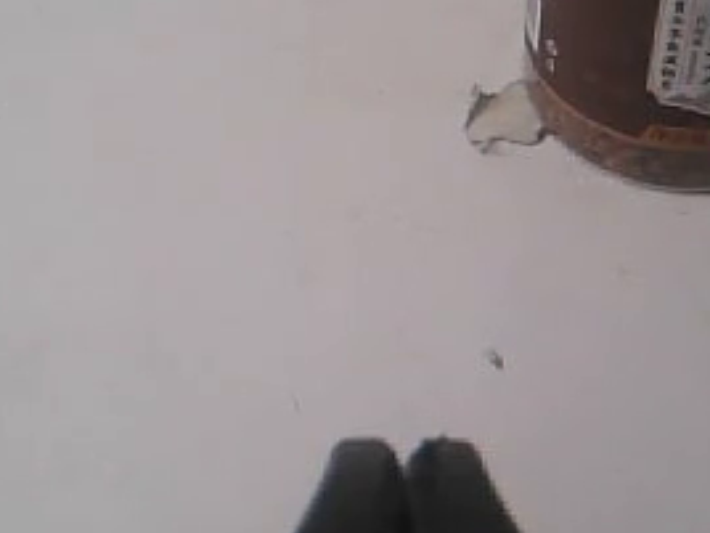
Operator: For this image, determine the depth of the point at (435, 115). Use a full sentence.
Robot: Measured from the camera, the point at (435, 115) is 12.3 inches away.
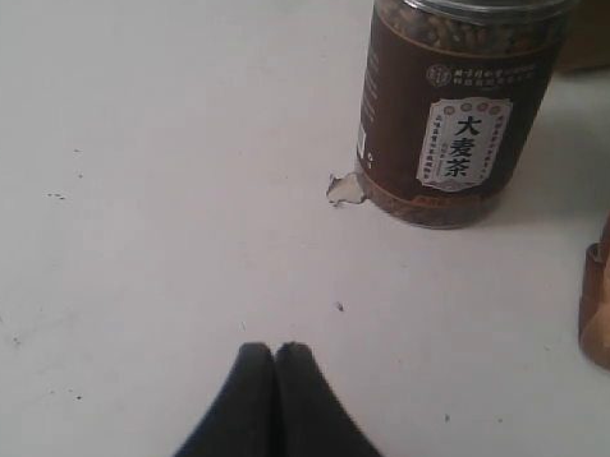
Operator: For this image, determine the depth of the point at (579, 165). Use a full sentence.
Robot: Measured from the camera, the point at (579, 165) is 13.1 inches away.
